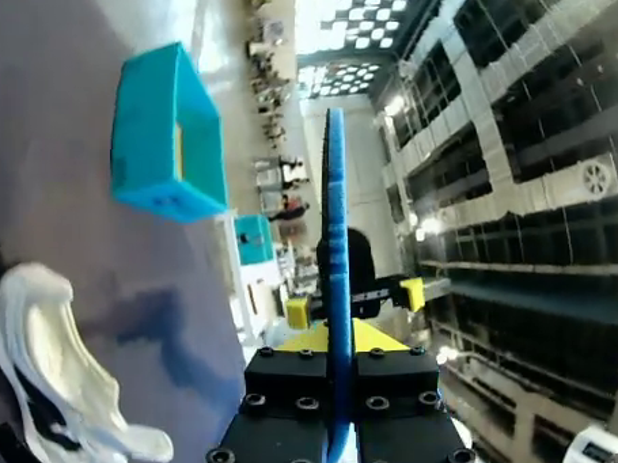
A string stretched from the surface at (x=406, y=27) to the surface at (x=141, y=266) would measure 8.35 m.
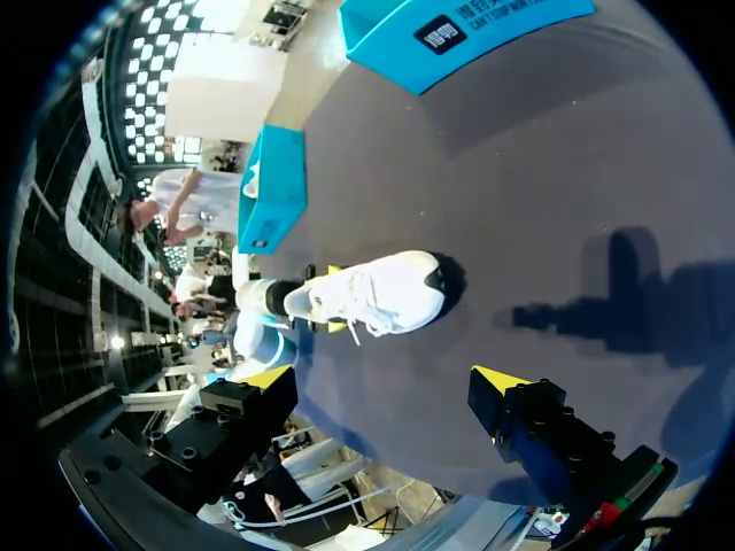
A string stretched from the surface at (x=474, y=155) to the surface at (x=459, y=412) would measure 0.34 m.
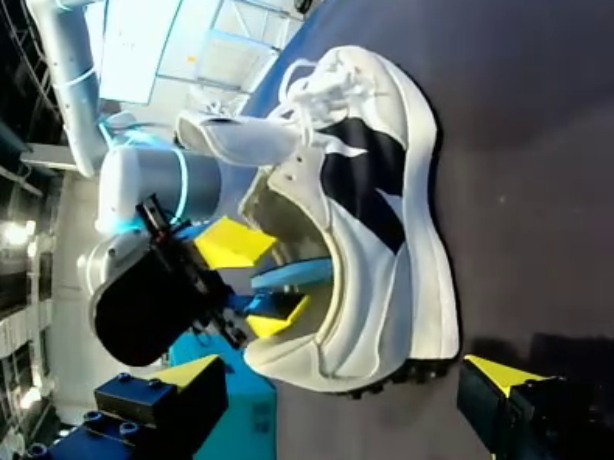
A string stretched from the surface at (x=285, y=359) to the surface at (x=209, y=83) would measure 4.34 m.
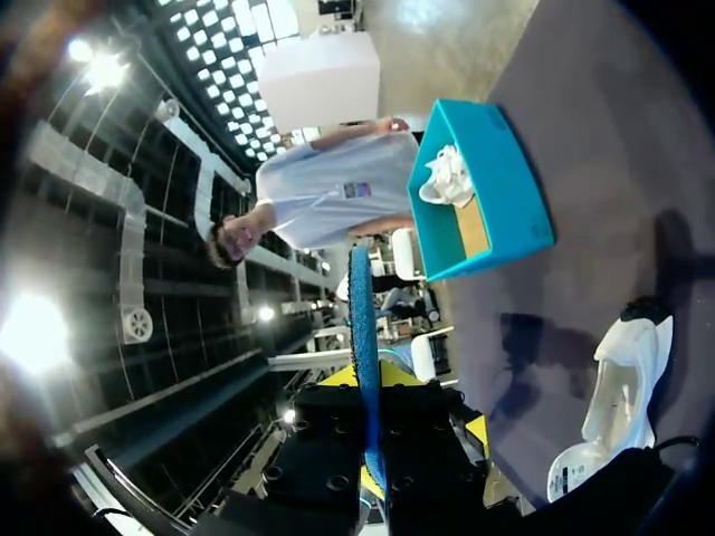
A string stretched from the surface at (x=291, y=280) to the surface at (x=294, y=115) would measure 4.84 m.
